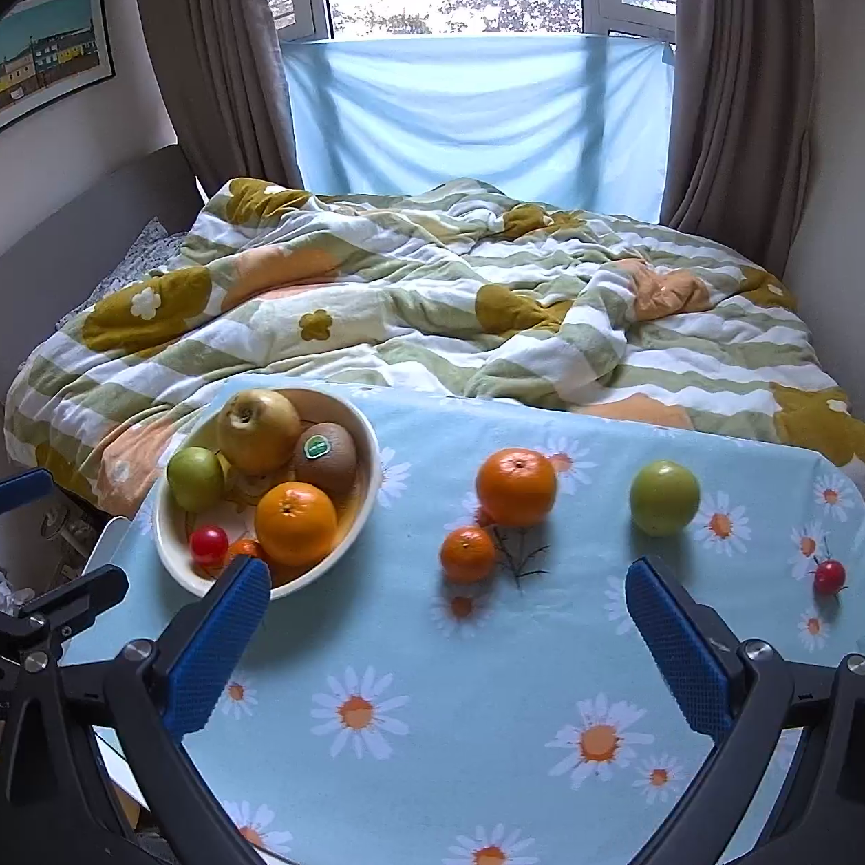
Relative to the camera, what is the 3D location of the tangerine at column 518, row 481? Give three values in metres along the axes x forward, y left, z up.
(0.276, -0.049, -0.027)
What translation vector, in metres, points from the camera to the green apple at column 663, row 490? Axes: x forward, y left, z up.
(0.260, -0.150, -0.034)
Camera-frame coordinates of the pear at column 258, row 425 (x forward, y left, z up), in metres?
(0.302, 0.142, 0.011)
